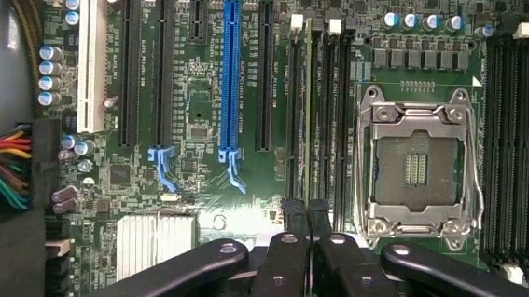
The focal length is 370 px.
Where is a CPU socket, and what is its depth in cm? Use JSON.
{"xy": [416, 189], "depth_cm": 22.8}
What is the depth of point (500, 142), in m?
0.230
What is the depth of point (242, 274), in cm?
9.6
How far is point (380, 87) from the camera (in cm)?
22.9
